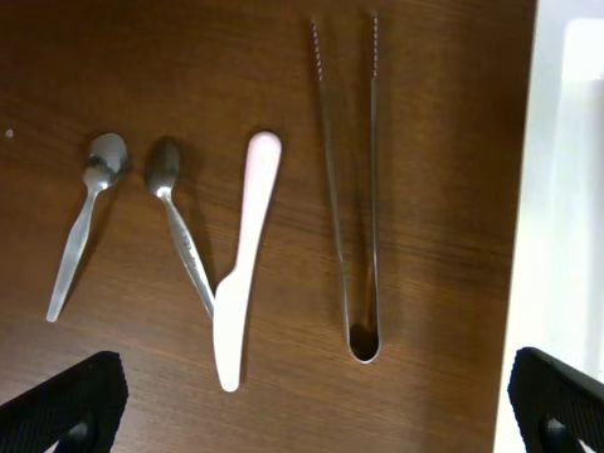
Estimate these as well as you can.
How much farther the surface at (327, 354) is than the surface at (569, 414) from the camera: 200 mm.
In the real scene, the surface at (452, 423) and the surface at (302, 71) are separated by 256 mm, point to point.
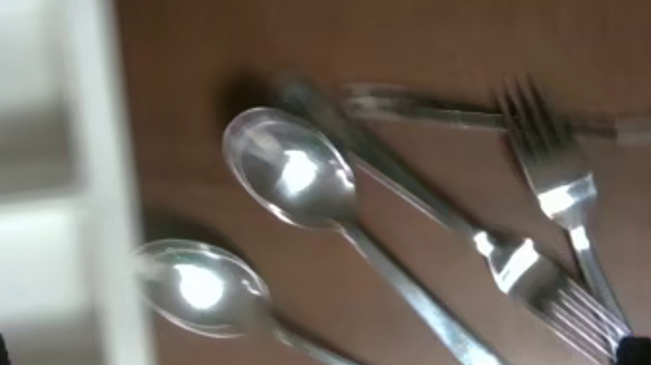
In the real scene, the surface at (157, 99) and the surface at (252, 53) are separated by 50 mm, point to point.
